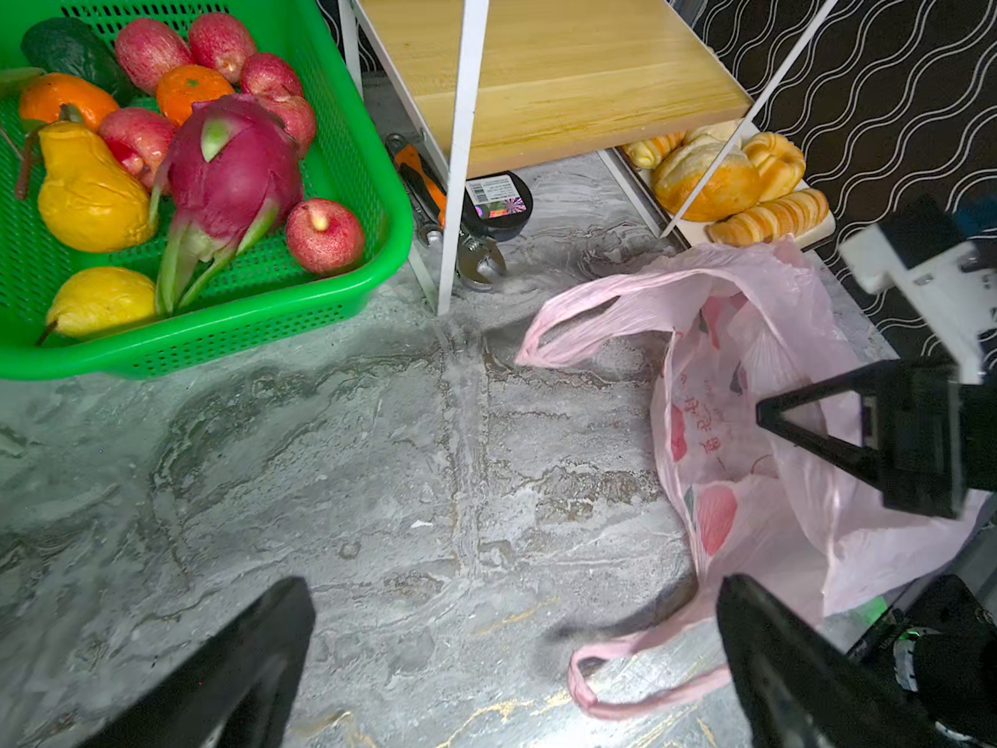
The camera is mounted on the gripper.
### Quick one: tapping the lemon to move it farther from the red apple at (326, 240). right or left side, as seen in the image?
right

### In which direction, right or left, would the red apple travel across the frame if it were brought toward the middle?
right

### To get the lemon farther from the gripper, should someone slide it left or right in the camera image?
left

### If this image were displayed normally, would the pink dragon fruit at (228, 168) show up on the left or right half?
left

